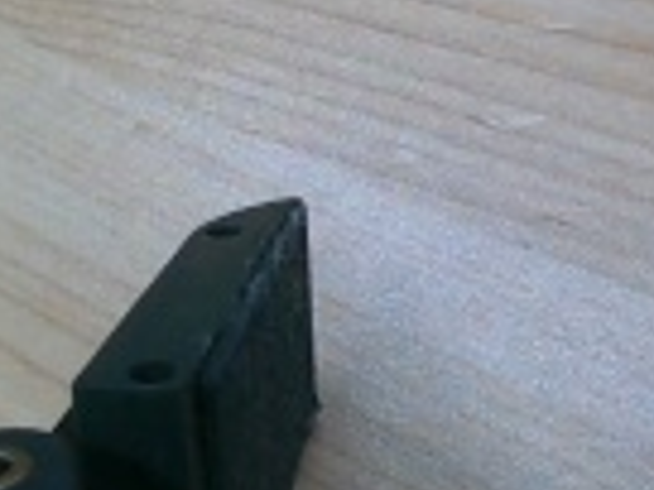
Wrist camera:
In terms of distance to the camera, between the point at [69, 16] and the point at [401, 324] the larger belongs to the point at [69, 16].
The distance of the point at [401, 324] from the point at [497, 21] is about 43mm.
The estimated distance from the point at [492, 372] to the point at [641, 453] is 17mm.
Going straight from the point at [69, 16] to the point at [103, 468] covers 86mm.
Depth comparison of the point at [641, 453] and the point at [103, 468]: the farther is the point at [641, 453].
